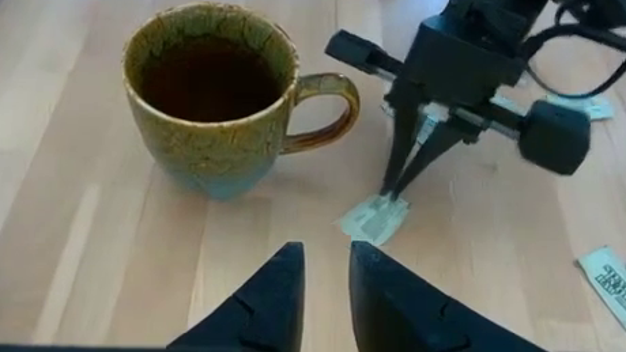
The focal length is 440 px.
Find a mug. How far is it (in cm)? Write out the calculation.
Pixel: (215, 152)
Opposite edges: (142, 136), (296, 49)
Size in pixels = √((296 - 142)² + (136 - 49)²) = 177 px
Physical size ≈ 10.4 cm
Distance = focal length × physical size / size in pixels = 440 × 10.4 / 177 = 25.9 cm
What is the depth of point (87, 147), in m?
0.350
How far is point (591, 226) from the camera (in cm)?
34.9
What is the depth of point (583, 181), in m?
0.372
